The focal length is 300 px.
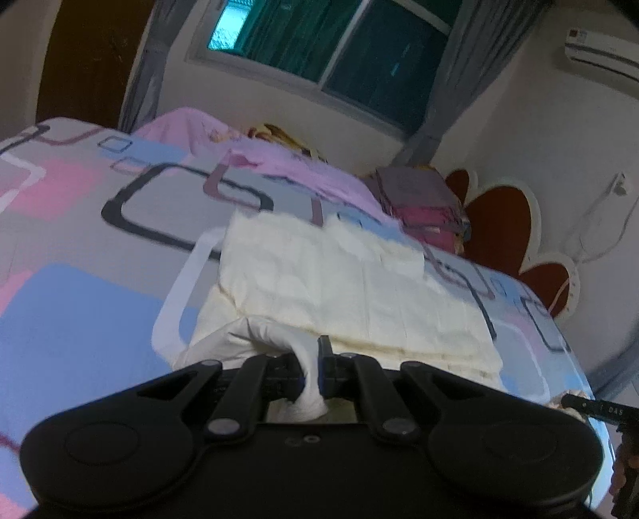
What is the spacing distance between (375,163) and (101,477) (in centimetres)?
213.5

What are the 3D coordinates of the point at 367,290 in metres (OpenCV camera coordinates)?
(0.074, 0.028, 0.413)

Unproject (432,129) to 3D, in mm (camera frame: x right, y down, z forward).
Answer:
(814, -975, 1774)

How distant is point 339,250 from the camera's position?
19.29 inches

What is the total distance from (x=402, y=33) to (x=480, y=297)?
5.850 ft

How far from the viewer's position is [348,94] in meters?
1.694

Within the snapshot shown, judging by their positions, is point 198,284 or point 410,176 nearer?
point 198,284

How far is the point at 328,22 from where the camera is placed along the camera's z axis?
1.368m

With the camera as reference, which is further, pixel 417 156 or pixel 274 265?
pixel 417 156

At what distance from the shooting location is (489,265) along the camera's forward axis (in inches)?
58.97

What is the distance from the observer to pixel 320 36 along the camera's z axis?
4.687 ft

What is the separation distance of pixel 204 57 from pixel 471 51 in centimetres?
173.7

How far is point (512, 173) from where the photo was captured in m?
1.518

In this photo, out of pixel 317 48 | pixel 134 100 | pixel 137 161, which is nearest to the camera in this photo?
pixel 137 161

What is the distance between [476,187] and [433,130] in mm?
496

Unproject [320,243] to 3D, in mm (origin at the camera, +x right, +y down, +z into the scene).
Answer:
(9, -43, 478)

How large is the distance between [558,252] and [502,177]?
636 millimetres

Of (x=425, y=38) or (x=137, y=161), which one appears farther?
(x=425, y=38)

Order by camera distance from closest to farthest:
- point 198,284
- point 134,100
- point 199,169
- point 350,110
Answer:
1. point 198,284
2. point 199,169
3. point 134,100
4. point 350,110

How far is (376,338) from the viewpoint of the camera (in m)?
0.355

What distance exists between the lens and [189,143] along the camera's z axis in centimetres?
90.3

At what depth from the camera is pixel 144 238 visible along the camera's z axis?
1.152 feet

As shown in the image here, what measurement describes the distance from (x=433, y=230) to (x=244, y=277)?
138.1 centimetres
